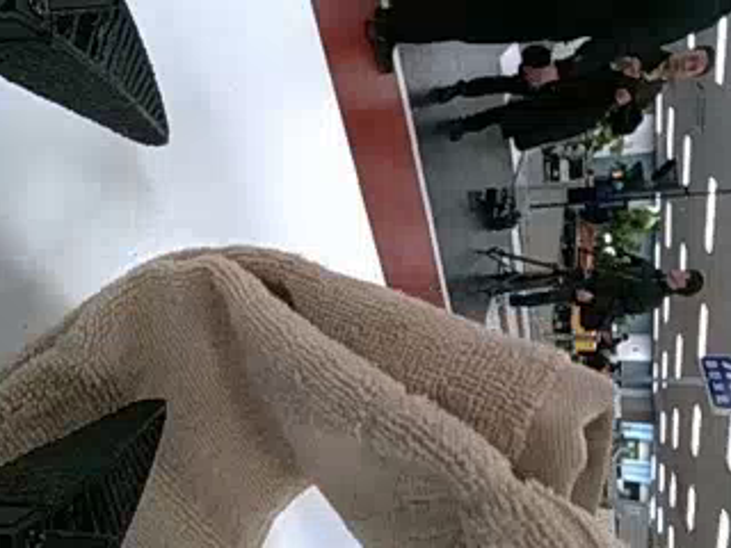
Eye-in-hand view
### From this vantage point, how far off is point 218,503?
0.6 feet

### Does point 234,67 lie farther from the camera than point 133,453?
yes

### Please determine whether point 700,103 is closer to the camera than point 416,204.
no

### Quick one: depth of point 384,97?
8.4 feet

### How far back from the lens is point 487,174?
14.9 feet

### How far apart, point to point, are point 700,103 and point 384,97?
21.7 feet

